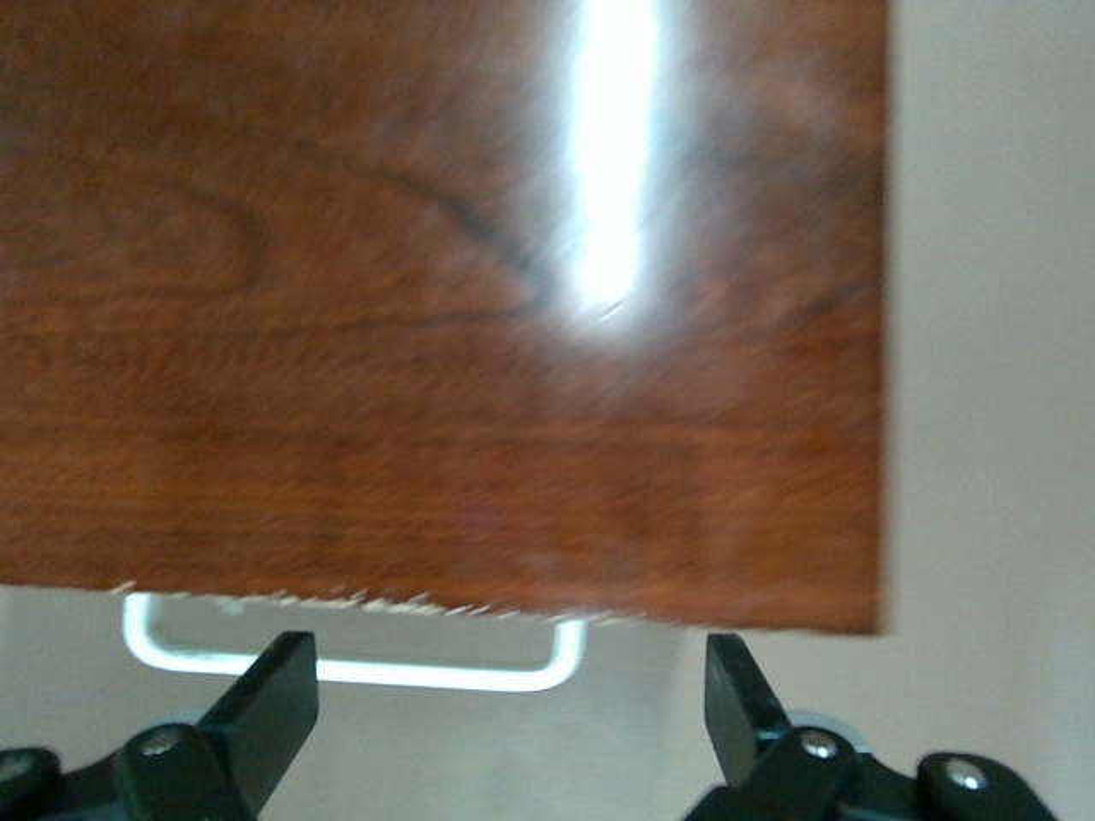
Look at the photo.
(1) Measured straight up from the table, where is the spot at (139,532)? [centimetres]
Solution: Its height is 0.0 cm.
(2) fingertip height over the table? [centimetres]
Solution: I'd estimate 3.1 cm.
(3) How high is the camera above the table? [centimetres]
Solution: The camera is at 20.2 cm.
